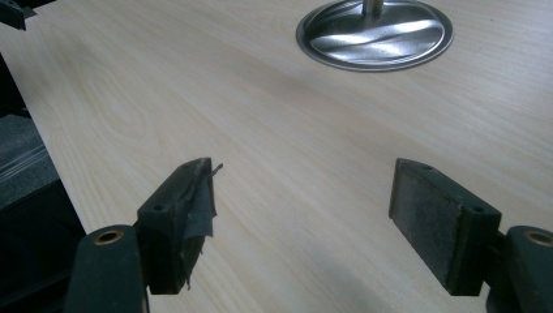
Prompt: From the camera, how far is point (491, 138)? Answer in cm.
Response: The camera is separated from point (491, 138) by 18.3 cm.

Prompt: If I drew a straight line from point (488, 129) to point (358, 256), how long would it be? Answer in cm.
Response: Between point (488, 129) and point (358, 256), the distance is 12.7 cm.

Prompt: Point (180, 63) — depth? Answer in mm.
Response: The distance from the camera to point (180, 63) is 288 mm.

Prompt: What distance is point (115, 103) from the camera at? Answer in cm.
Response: The z-distance from the camera to point (115, 103) is 25.9 cm.

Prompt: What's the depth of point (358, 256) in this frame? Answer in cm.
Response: The distance from the camera to point (358, 256) is 14.7 cm.

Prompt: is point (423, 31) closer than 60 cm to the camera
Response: Yes.

